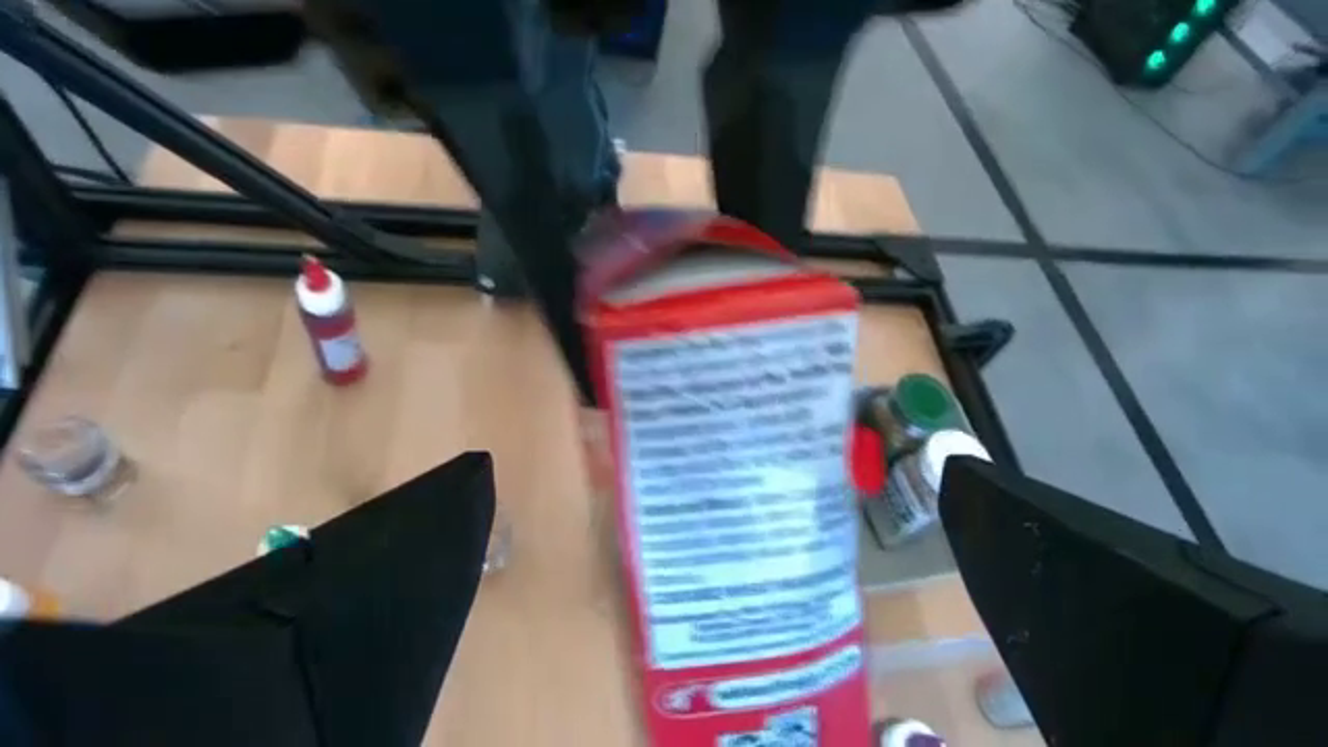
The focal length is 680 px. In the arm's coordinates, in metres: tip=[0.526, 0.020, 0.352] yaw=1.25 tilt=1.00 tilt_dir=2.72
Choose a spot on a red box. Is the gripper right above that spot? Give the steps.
Red box: at (721, 324)
Where the gripper would land: (726, 483)
Error right in the picture ~ -0.006 m
Error up in the picture ~ 0.012 m
Picture right, in the arm's axes = (cos(yaw), sin(yaw)) = (cos(1.25), sin(1.25)) = (0.315, 0.949)
Picture up, in the arm's axes = (-sin(yaw), cos(yaw)) = (-0.949, 0.315)
Move = error right * picture right + error up * picture up = -0.006 * (0.315, 0.949) + 0.012 * (-0.949, 0.315) = (-0.013, -0.002) m
New position = tip + move = (0.526, 0.020) + (-0.013, -0.002) = (0.513, 0.018) m
Distance to move = sqrt((-0.013)**2 + (-0.002)**2) = 0.013 m
Lined up (within 0.02 m)? 0.013 < 0.02, so yes
